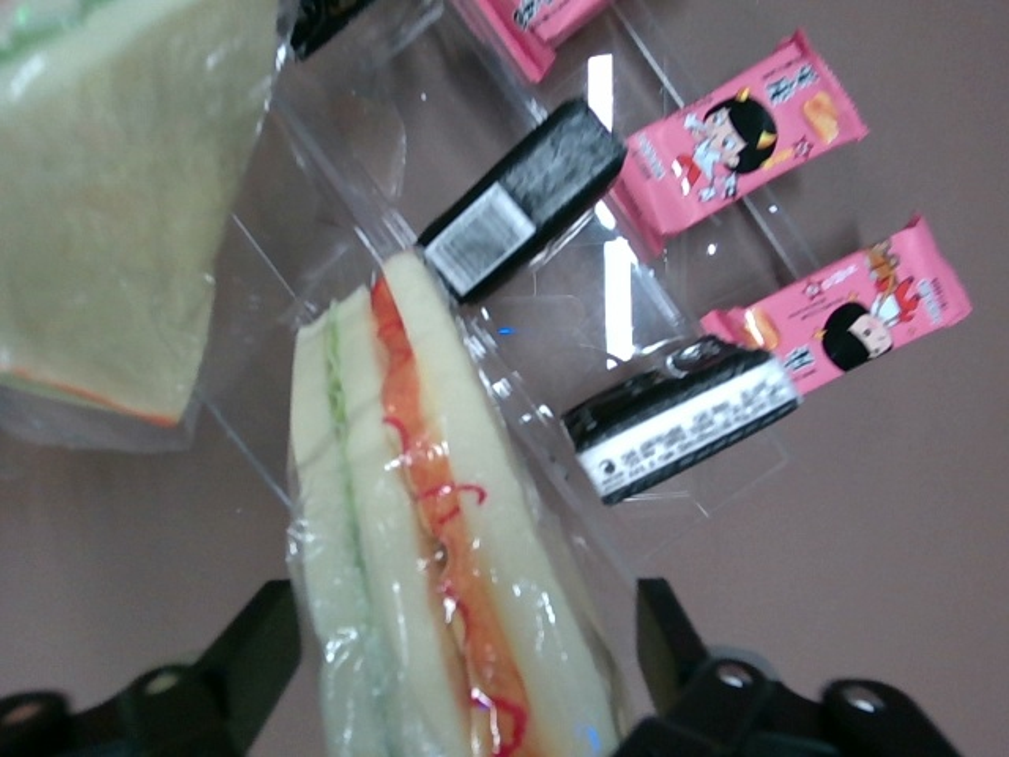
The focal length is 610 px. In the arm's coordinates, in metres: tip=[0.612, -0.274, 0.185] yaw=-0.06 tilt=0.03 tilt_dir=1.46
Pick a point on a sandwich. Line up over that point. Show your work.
Sandwich: pixel (426, 538)
Where the gripper would land: (473, 588)
Error right in the image ≈ -0.006 m
Error up in the image ≈ 0.024 m
Image right, in the arm's axes = (cos(yaw), sin(yaw)) = (cos(-0.06), sin(-0.06)) = (0.998, -0.060)
Image up, in the arm's axes = (-sin(yaw), cos(yaw)) = (0.060, 0.998)
Move = error right × image right + error up × image up = -0.006 × (0.998, -0.060) + 0.024 × (0.060, 0.998) = (-0.005, 0.024) m
New position = tip + move = (0.612, -0.274) + (-0.005, 0.024) = (0.607, -0.250) m
Length of the move = √((-0.005)² + 0.024²) = 0.025 m
Lined up to begin with (within 0.02 m)? 0.025 ≥ 0.02, so no
